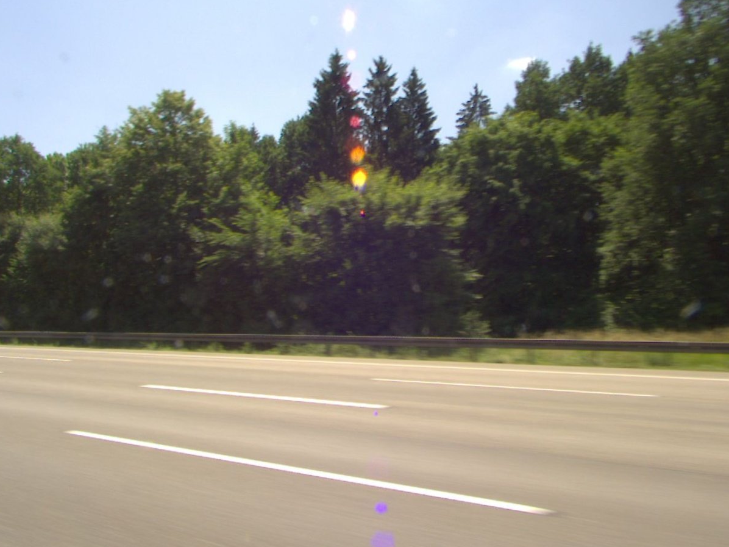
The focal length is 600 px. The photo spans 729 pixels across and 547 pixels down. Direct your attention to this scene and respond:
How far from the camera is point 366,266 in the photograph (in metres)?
28.0

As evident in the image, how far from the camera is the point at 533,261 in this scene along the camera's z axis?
3660 centimetres

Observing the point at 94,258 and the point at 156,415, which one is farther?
the point at 94,258

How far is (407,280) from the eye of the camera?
89.7 feet

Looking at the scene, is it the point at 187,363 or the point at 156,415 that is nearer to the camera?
the point at 156,415

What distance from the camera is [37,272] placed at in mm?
40671

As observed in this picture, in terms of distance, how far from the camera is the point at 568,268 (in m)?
37.7

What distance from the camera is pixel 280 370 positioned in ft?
53.9

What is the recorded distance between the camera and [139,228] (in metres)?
33.6

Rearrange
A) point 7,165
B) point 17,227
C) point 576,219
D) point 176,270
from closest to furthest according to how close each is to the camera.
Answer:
point 176,270
point 576,219
point 17,227
point 7,165

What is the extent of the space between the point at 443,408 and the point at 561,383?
15.0 ft

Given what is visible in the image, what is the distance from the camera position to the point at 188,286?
33.6 m

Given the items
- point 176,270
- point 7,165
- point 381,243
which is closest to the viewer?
point 381,243

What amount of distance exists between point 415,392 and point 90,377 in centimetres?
839

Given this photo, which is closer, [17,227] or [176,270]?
[176,270]

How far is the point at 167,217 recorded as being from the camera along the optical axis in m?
35.4

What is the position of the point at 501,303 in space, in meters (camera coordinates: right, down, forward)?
(8.53, 1.80, 37.19)

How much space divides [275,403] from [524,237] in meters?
30.1

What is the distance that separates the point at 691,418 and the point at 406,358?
42.1 feet

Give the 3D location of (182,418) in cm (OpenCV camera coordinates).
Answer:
(-270, 206, 879)

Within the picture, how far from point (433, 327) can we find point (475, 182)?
44.6ft

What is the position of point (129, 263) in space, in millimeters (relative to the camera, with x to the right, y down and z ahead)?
(-14995, -559, 38251)

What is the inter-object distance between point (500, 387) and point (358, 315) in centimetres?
1656
